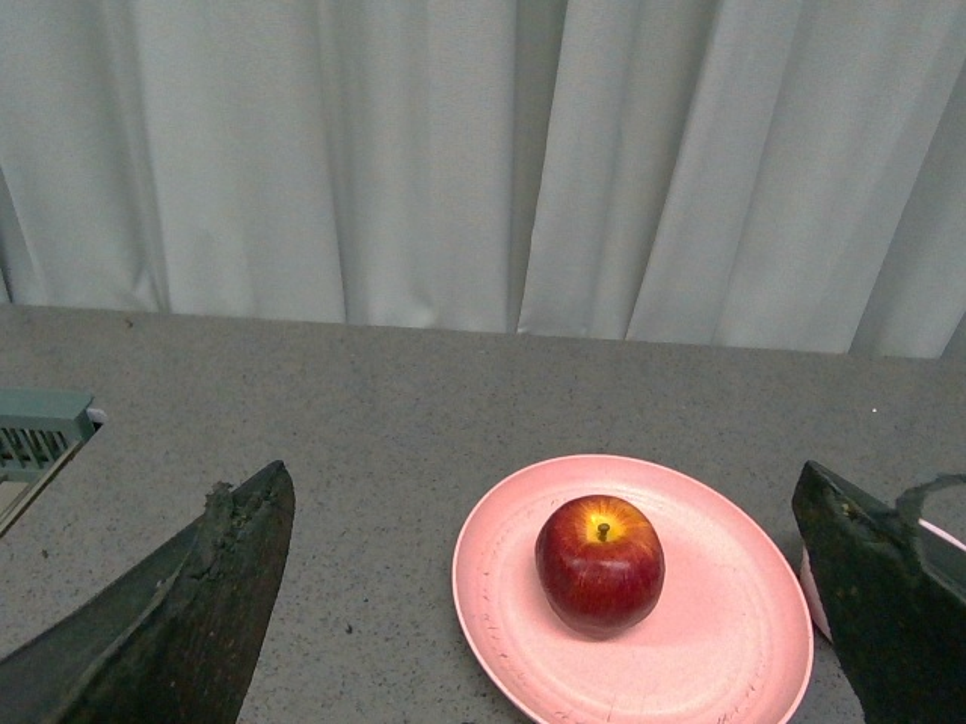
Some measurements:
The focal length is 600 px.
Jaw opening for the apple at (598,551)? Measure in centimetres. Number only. 7.4
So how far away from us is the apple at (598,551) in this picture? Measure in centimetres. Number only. 34.8
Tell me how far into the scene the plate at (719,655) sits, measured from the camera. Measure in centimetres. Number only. 37.1
